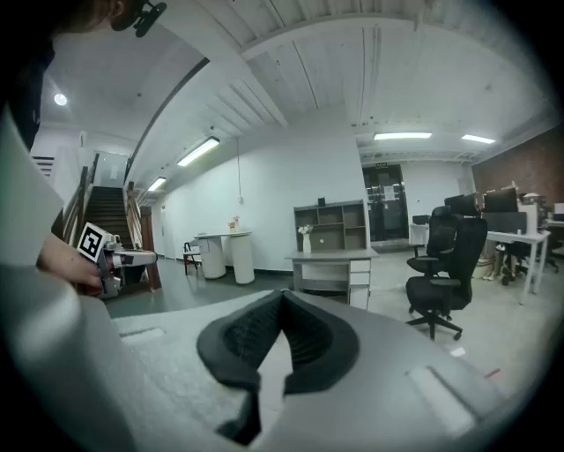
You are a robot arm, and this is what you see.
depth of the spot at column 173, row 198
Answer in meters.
Approximately 3.481 m.
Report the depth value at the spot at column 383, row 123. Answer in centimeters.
Close to 195.1 cm.
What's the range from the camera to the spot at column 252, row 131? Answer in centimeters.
Roughly 223.8 cm from the viewpoint.
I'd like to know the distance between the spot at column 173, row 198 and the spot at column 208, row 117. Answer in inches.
Somewhere around 118.7 in.
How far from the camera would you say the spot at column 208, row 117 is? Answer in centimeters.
169.9 cm or so.
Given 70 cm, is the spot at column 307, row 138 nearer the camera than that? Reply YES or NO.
NO
